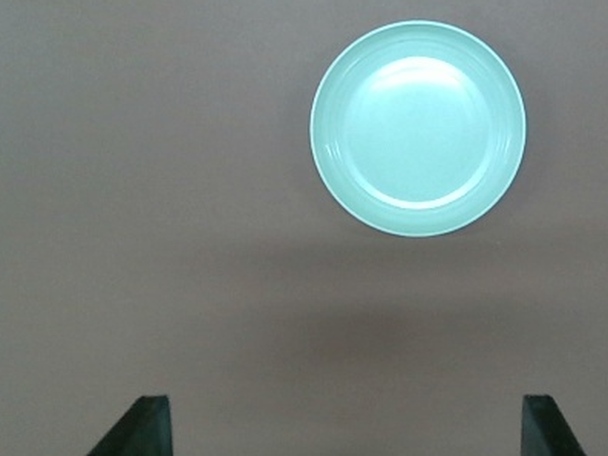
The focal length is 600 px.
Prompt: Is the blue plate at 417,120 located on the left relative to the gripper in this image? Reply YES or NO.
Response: NO

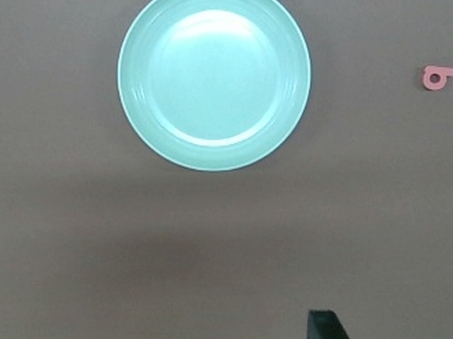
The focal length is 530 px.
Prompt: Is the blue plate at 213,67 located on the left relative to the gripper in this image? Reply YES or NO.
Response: NO

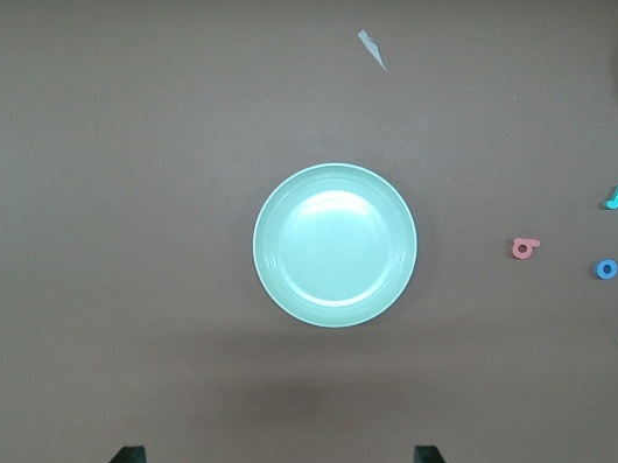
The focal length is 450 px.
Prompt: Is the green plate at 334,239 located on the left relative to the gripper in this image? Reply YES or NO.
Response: NO

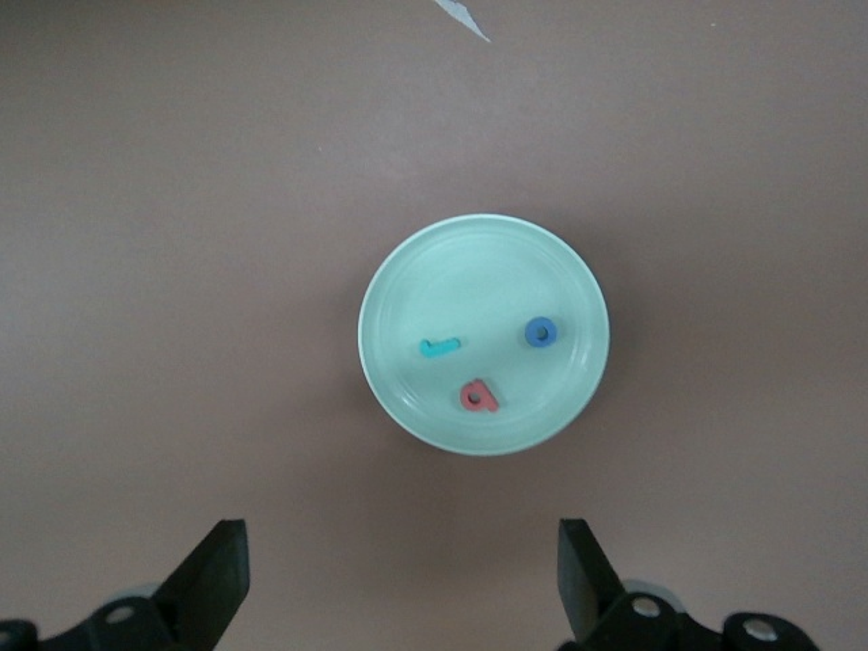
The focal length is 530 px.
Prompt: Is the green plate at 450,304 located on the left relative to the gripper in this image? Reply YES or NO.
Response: NO

